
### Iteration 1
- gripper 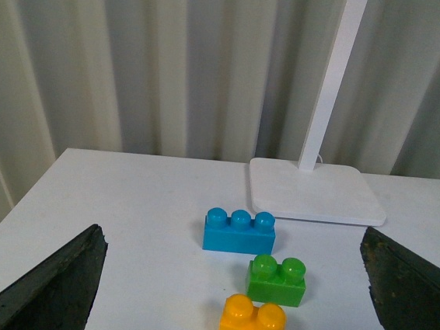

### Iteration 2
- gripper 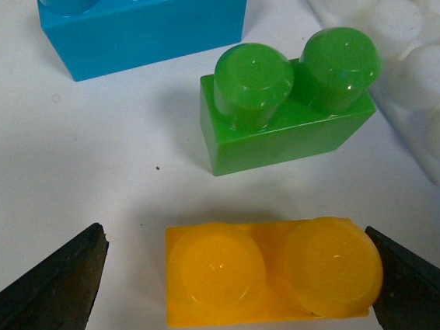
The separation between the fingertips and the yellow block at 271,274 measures 0.019 meters.
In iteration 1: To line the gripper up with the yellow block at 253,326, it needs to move 0.041 meters to the right.
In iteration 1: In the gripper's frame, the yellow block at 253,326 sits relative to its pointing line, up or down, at 0.207 meters down.
